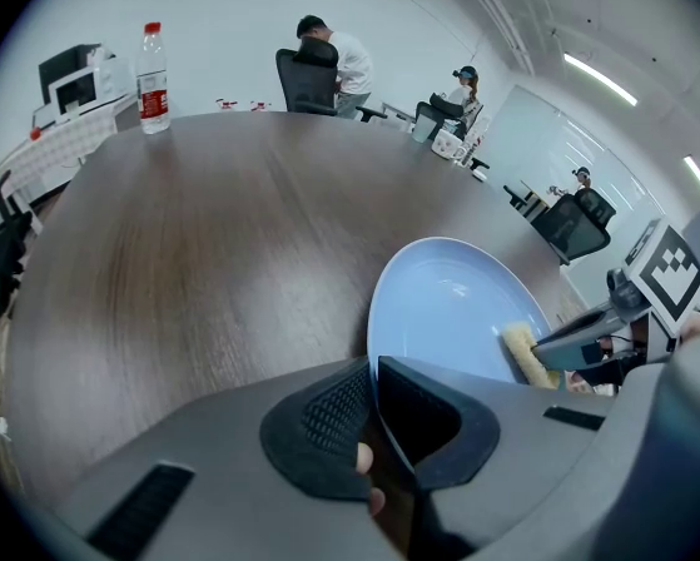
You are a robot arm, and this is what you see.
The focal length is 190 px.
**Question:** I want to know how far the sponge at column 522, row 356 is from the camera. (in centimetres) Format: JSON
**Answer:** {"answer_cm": 14.2}

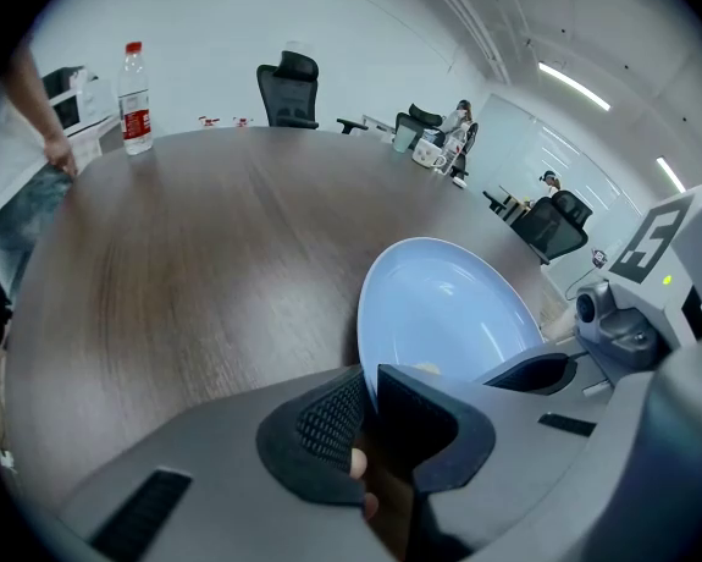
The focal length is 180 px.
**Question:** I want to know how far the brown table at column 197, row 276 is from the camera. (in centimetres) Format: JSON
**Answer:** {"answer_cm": 13.5}

